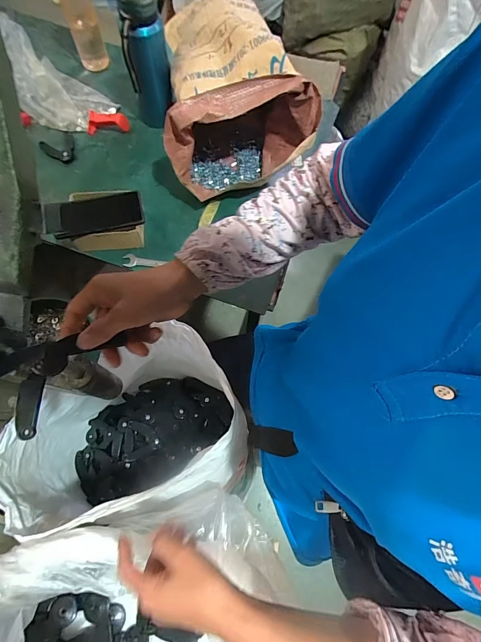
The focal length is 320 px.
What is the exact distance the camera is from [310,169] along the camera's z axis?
0.341 meters

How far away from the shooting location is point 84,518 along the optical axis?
1.390ft

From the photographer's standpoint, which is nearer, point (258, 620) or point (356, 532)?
point (258, 620)

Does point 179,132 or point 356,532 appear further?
point 179,132

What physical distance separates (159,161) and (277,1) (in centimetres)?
146.1

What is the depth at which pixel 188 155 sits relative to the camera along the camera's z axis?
62.8cm

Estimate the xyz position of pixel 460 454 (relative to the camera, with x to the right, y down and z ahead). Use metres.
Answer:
(0.117, 0.072, 0.171)

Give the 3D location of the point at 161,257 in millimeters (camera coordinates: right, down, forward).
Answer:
(-154, -121, 632)

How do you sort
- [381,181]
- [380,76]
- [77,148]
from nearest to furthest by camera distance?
[381,181] → [77,148] → [380,76]

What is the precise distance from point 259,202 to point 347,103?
204.4cm

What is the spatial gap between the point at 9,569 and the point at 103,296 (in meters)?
0.339

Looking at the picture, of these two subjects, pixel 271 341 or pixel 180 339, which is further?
pixel 180 339

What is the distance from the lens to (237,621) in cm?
27.8

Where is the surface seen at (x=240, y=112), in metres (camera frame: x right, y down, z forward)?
(-0.001, -0.350, 0.567)

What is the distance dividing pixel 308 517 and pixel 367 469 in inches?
7.33

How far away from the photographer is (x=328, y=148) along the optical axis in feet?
1.107

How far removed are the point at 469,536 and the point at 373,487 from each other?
64 millimetres

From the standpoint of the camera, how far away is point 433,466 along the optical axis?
18.5cm

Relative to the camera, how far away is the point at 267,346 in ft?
1.547

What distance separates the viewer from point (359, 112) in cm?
200.6

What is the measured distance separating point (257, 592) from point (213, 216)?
0.632m

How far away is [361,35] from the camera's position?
1.560 metres

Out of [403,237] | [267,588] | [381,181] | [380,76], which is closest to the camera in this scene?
[403,237]
